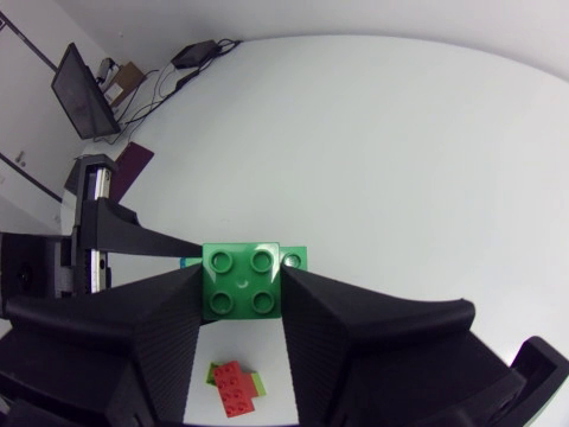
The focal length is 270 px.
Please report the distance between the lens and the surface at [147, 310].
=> 0.046 meters
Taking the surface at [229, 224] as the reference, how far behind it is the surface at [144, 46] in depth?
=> 0.920 meters
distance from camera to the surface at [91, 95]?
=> 0.683 meters
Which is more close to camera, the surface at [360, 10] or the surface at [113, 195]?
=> The surface at [360, 10]
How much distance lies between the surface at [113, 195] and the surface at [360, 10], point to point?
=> 0.842 meters
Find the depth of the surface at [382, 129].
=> 0.389 meters
